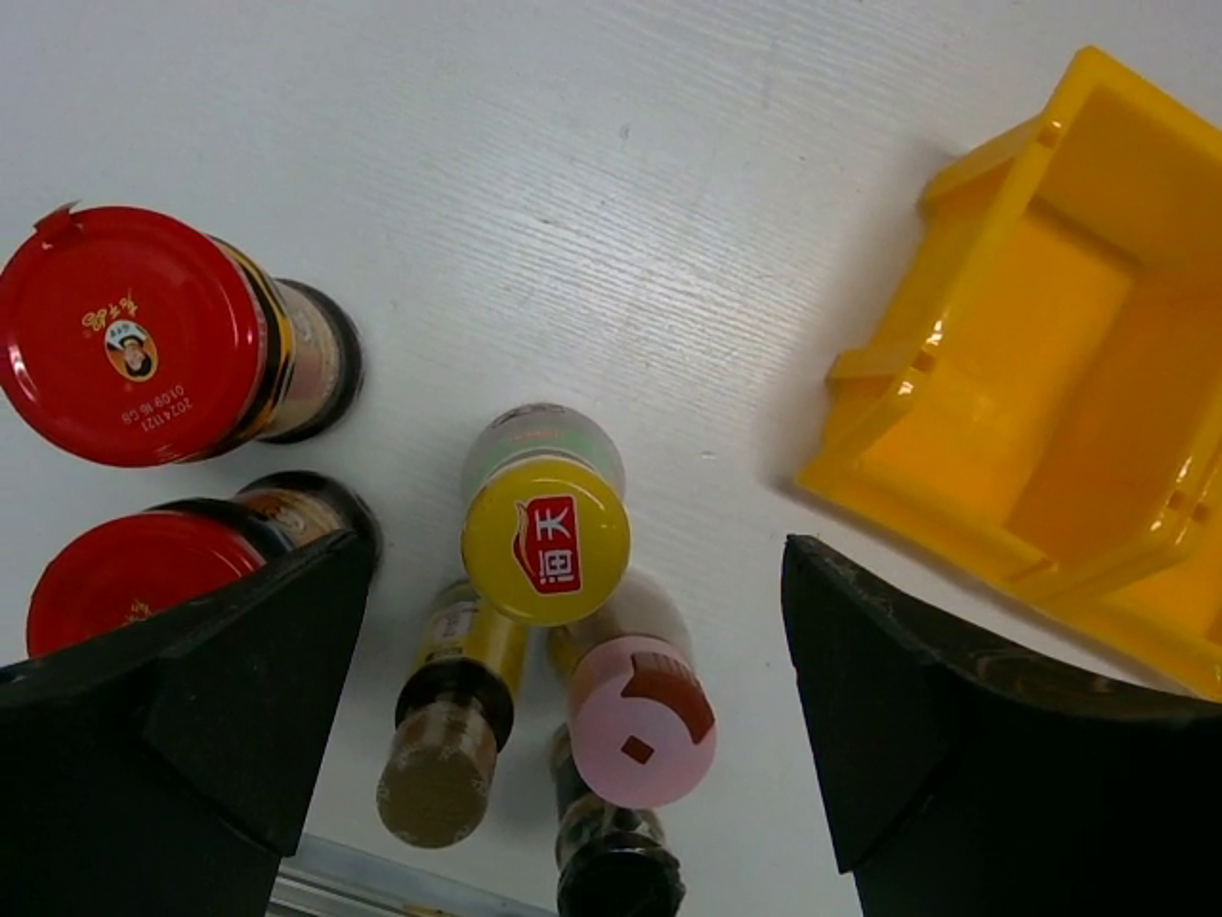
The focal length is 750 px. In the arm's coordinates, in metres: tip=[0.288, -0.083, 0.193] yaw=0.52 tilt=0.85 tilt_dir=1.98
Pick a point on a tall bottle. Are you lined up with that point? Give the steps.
Tall bottle: at (455, 702)
Going straight down, the gripper lands at: (569, 550)
Gap right in the image ≈ -0.027 m
Gap up in the image ≈ -0.053 m
Image right, in the arm's axes = (cos(yaw), sin(yaw)) = (cos(0.52), sin(0.52)) = (0.868, 0.497)
Image up, in the arm's axes = (-sin(yaw), cos(yaw)) = (-0.497, 0.868)
Move = gap right * image right + gap up * image up = -0.027 * (0.868, 0.497) + (-0.053) * (-0.497, 0.868) = (0.003, -0.059) m
Target = tip + move = (0.288, -0.083) + (0.003, -0.059) = (0.291, -0.142) m
Length of the move = sqrt(0.003^2 + (-0.059)^2) = 0.059 m
Lined up (within 0.02 m)? 0.059 >= 0.02, so no
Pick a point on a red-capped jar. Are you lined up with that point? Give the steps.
Red-capped jar: at (155, 348)
Going straight down, the gripper lands at: (569, 550)
Gap right in the image ≈ -0.101 m
Gap up in the image ≈ 0.044 m
Image right, in the arm's axes = (cos(yaw), sin(yaw)) = (cos(0.52), sin(0.52)) = (0.868, 0.497)
Image up, in the arm's axes = (-sin(yaw), cos(yaw)) = (-0.497, 0.868)
Move = gap right * image right + gap up * image up = -0.101 * (0.868, 0.497) + 0.044 * (-0.497, 0.868) = (-0.110, -0.012) m
Target = tip + move = (0.288, -0.083) + (-0.110, -0.012) = (0.178, -0.095) m
Length of the move = sqrt((-0.110)^2 + (-0.012)^2) = 0.111 m
Lined up (within 0.02 m)? 0.111 >= 0.02, so no
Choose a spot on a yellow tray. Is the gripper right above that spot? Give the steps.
Yellow tray: at (1024, 421)
Going straight down, the gripper lands at: (569, 550)
Gap right in the image ≈ 0.226 m
Gap up in the image ≈ 0.030 m
Image right, in the arm's axes = (cos(yaw), sin(yaw)) = (cos(0.52), sin(0.52)) = (0.868, 0.497)
Image up, in the arm's axes = (-sin(yaw), cos(yaw)) = (-0.497, 0.868)
Move = gap right * image right + gap up * image up = 0.226 * (0.868, 0.497) + 0.030 * (-0.497, 0.868) = (0.181, 0.138) m
Target = tip + move = (0.288, -0.083) + (0.181, 0.138) = (0.469, 0.055) m
Length of the move = sqrt(0.181^2 + 0.138^2) = 0.228 m
Lined up (within 0.02 m)? 0.228 >= 0.02, so no
